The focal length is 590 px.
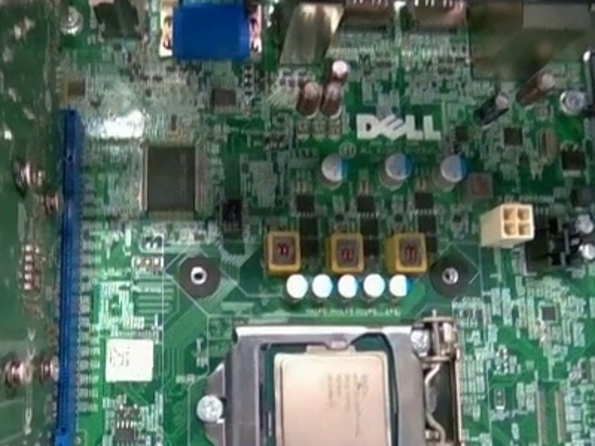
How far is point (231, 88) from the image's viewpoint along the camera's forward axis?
0.602ft

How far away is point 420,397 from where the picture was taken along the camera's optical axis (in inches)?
6.60

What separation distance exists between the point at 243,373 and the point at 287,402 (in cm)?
1.5

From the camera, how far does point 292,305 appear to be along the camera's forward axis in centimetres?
17.1

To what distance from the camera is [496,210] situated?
0.179 meters

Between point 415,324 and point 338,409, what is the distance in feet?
0.111

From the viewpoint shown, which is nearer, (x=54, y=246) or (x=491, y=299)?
(x=54, y=246)

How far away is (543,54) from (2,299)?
6.45 inches

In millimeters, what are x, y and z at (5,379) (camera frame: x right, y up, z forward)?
(-57, -30, 106)

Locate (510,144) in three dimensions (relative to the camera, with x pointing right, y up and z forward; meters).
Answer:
(0.066, 0.024, 0.195)

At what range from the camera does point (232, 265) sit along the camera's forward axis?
0.171 metres

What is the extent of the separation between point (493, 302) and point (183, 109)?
11.0cm

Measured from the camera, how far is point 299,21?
0.169 meters

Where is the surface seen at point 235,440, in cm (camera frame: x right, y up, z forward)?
(-1.7, -6.0, 15.8)

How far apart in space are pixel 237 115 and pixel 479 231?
0.082 m

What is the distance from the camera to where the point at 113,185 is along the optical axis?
6.71 inches

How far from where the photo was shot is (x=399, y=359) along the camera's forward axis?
0.168 m

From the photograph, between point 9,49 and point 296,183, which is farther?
point 296,183

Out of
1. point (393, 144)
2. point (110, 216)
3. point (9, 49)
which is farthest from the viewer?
point (393, 144)

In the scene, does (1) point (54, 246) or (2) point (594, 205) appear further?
(2) point (594, 205)

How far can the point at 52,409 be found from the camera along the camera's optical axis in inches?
5.48

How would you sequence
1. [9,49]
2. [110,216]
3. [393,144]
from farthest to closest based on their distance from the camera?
[393,144] > [110,216] > [9,49]

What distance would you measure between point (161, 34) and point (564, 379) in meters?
0.160
